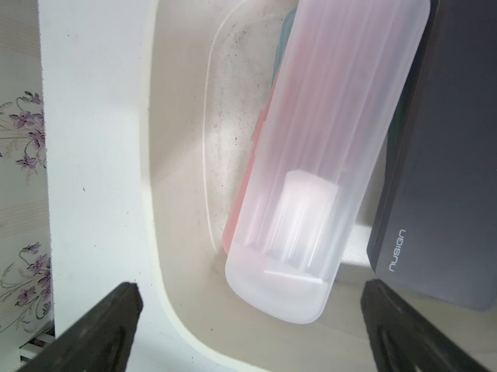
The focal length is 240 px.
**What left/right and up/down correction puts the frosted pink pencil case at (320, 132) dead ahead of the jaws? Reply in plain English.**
Needs 43 millimetres right and 33 millimetres up to point at the frosted pink pencil case.

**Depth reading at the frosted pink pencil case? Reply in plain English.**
I'd estimate 153 millimetres.

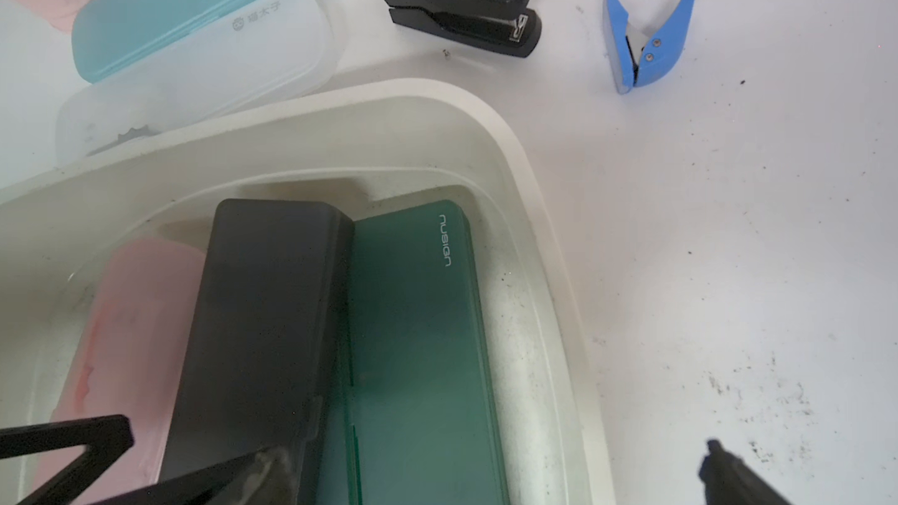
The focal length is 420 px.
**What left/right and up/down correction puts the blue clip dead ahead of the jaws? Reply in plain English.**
Needs 88 millimetres right and 71 millimetres up to point at the blue clip.

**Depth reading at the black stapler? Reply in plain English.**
I'd estimate 252 millimetres.

